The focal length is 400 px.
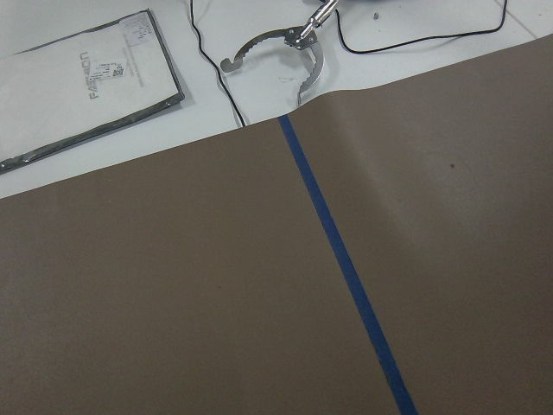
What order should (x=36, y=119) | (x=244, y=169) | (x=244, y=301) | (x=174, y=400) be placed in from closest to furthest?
1. (x=174, y=400)
2. (x=244, y=301)
3. (x=244, y=169)
4. (x=36, y=119)

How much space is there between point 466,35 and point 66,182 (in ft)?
1.887

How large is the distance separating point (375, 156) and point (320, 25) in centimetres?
33.2

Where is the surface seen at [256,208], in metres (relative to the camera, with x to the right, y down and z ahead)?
(-0.018, -0.001, 0.349)

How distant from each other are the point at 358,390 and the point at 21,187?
0.501 meters

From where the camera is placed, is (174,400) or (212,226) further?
(212,226)

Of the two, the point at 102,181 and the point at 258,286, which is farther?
the point at 102,181

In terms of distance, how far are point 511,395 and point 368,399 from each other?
8.9 centimetres

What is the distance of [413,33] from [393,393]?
21.18 inches

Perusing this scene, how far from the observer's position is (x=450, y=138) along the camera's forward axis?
36.5 centimetres

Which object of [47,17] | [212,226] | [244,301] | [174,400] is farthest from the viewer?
[47,17]

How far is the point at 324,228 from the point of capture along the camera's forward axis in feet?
1.086

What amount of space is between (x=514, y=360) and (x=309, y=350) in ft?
0.440

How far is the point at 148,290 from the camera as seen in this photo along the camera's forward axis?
1.052 feet

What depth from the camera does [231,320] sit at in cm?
30.0

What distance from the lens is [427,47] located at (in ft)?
1.934

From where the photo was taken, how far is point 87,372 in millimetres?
292

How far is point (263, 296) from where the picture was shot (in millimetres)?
307

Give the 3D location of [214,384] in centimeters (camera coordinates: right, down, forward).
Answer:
(-4.3, 12.0, 27.8)

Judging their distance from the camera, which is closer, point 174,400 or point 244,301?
point 174,400

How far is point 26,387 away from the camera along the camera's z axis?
0.954 feet

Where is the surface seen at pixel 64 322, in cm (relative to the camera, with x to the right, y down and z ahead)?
(-16.6, 8.9, 31.4)

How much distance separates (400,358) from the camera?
272mm
